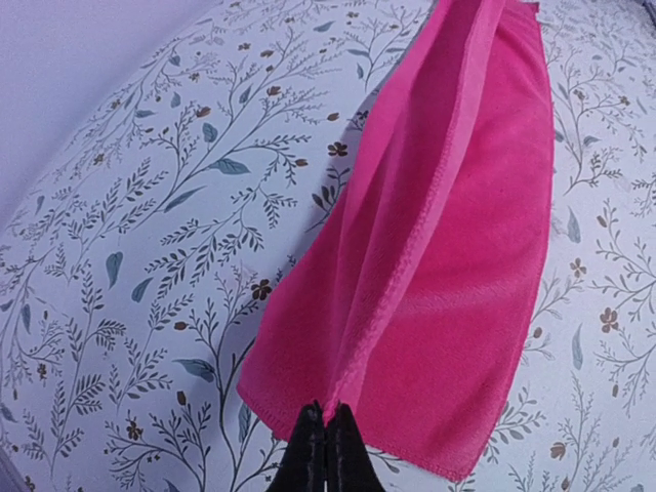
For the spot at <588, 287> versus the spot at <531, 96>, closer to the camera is the spot at <588, 287>.
